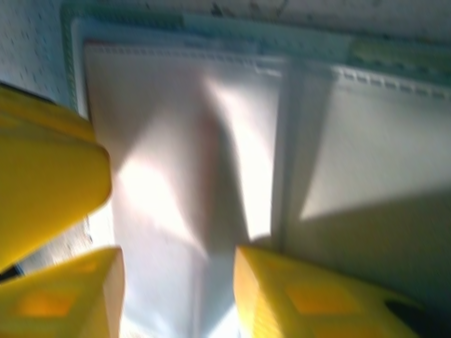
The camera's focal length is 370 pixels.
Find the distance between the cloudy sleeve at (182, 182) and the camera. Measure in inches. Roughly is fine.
4 inches
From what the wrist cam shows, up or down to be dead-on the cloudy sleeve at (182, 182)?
Up
